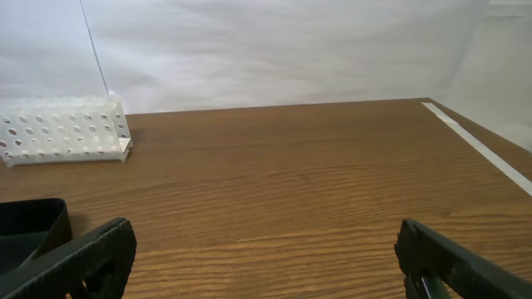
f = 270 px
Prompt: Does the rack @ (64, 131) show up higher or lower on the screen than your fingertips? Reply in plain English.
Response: In the camera image, the rack @ (64, 131) appears higher than the fingertips.

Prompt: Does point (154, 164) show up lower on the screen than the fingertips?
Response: No.

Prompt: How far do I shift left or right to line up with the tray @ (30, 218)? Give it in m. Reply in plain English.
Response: The TCP must translate sideways to align with the tray @ (30, 218), by 0.272 meters left.

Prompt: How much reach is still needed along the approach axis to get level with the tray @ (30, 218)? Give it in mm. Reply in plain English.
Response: Along the tool axis, the tray @ (30, 218) sits beyond the tool tip by 125 millimeters.

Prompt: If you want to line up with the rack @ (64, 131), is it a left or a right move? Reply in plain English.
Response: With the gripper as reference, the rack @ (64, 131) sits to the left.

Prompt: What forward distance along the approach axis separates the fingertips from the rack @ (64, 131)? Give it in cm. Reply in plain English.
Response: The forward offset of the rack @ (64, 131) from the gripper's fingertips along the gripper's axis is 26.8 centimeters.

